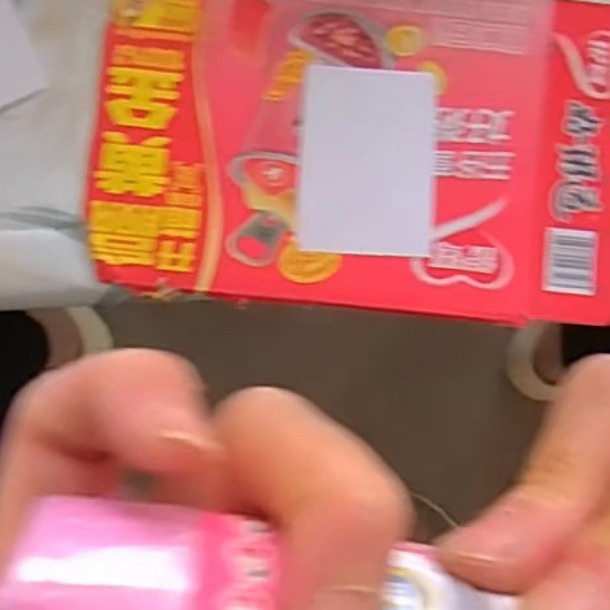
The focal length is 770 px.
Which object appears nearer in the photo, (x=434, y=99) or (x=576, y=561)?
(x=576, y=561)

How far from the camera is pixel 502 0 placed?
0.460 metres

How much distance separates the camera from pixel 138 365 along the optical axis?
0.419 ft

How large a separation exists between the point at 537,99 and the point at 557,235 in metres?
0.084

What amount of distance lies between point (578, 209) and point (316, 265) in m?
0.163

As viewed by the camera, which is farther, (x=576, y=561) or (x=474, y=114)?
(x=474, y=114)

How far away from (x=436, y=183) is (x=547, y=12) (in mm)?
126

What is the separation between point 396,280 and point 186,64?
182mm

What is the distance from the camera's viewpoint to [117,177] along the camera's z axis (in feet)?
1.527

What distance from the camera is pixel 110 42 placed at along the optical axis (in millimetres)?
465

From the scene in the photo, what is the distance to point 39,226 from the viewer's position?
467 millimetres

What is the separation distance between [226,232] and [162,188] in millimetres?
46

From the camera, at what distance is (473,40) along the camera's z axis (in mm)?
461

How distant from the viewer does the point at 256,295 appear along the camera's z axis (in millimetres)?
462

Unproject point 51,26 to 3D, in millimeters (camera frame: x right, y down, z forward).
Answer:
(-154, -170, 472)

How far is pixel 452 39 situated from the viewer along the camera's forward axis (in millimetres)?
462

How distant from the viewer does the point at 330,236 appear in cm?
46.4

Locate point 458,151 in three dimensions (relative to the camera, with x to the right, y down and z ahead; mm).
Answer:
(94, -94, 462)

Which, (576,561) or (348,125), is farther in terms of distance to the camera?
(348,125)

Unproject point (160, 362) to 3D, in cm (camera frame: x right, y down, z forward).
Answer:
(-2.4, 0.9, 12.9)

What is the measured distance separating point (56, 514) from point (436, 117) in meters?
0.392
